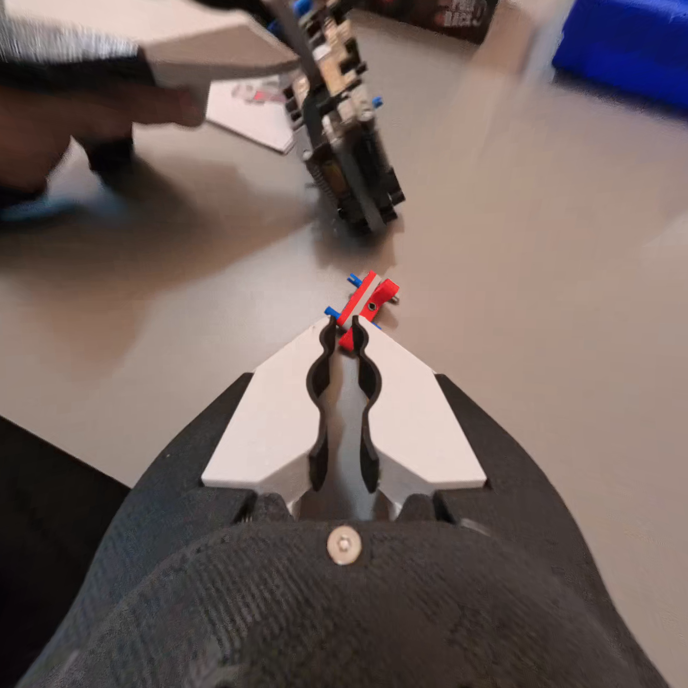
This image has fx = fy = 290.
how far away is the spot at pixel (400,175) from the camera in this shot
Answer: 207 mm
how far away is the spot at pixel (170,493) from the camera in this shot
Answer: 61 mm
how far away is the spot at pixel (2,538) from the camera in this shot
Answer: 177 mm
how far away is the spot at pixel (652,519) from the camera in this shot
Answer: 136 mm
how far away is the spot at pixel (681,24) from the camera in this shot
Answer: 199 mm
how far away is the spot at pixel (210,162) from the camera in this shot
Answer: 205 mm
